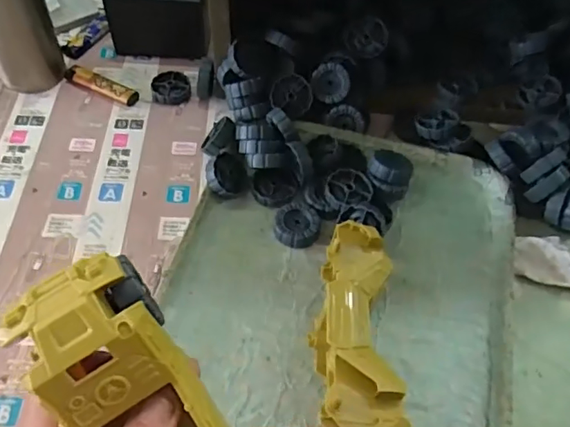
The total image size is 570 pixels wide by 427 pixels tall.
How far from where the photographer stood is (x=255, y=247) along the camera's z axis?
44.4cm

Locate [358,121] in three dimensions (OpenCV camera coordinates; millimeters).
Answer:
(70, -87, 507)

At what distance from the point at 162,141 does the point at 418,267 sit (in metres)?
0.27

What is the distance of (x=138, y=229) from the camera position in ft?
1.50

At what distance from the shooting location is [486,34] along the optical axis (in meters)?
0.57

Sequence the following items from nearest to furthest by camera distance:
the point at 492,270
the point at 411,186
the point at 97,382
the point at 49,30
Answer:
the point at 97,382 < the point at 492,270 < the point at 411,186 < the point at 49,30

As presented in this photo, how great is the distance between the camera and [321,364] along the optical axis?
0.38 metres

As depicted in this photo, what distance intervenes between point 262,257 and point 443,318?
15.0 centimetres

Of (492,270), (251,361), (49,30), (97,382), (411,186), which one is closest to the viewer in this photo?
(97,382)

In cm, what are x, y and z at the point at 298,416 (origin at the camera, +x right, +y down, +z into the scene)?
(0.9, 13.9, 36.7)

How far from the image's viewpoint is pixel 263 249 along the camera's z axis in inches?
17.44

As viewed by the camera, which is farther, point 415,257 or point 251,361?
point 415,257

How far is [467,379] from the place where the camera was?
1.271 feet

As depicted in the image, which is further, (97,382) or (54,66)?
(54,66)

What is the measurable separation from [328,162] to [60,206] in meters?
0.24

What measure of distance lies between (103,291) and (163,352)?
1.41 inches

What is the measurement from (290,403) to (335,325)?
7.1 centimetres

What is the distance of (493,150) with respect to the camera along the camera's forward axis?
47.9 centimetres

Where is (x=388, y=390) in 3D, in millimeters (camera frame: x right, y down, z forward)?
(63, 108, 329)

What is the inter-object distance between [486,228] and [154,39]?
1.259 ft

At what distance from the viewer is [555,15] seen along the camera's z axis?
0.55 meters

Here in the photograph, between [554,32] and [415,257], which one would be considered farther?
[554,32]

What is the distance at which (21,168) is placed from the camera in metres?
0.49
